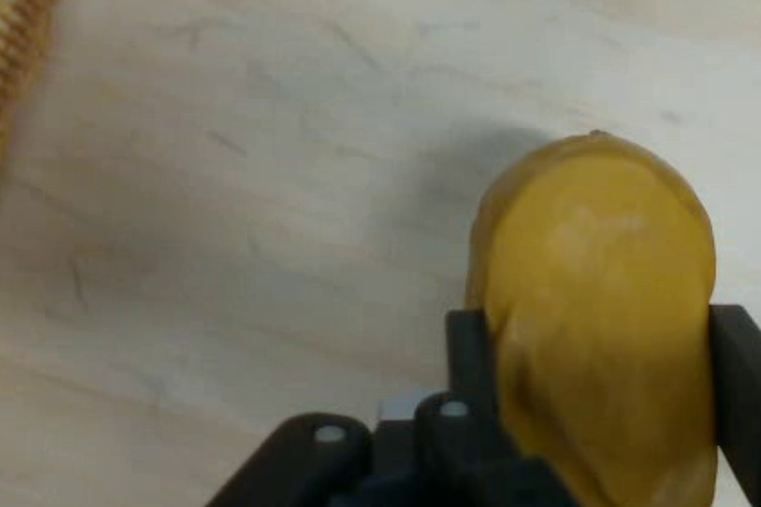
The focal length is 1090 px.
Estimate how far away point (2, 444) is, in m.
0.267
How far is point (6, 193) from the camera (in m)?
0.270
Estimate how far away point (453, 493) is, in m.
0.127
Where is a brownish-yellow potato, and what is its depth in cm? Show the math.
Position in the image: (594, 260)
Opposite edges: (493, 335), (708, 333)
Span in pixels = sqrt((708 - 493)^2 + (335 - 333)^2) = 215 px
Actual span: about 3.6 cm
Distance = focal length * actual span / span in pixels = 1090 * 3.6 / 215 = 18.3 cm
